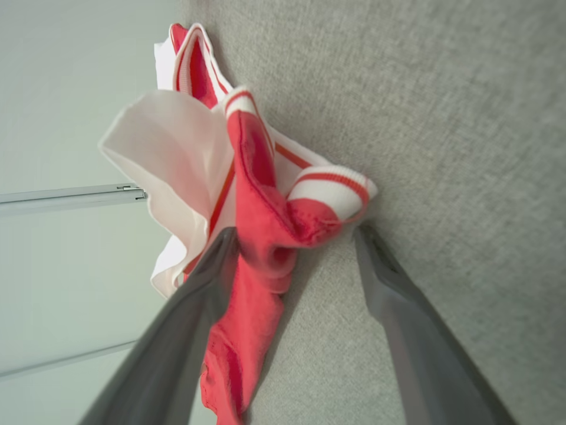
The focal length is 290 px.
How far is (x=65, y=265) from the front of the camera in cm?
83.1

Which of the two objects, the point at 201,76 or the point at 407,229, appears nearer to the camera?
the point at 407,229

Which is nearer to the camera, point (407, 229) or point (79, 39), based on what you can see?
point (407, 229)

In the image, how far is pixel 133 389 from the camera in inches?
2.23

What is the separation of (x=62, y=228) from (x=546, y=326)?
3.072ft

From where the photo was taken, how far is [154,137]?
9.5cm

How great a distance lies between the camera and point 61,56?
21.24 inches

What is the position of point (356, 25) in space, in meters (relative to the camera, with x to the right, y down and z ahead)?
(0.020, -0.049, 0.075)

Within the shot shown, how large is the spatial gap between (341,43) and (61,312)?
1174 mm

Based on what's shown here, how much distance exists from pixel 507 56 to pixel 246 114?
0.064 m

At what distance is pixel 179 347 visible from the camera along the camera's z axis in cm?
6.6

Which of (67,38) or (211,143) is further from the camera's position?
(67,38)

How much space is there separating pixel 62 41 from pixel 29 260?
1.848ft

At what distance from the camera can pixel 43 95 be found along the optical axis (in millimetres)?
568

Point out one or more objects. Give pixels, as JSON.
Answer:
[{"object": "bunched red-and-white fabric", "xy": [258, 153]}]

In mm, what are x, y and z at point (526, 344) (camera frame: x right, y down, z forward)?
(56, 30, 64)

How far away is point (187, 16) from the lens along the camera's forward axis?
0.563 ft

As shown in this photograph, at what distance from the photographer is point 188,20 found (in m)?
0.173
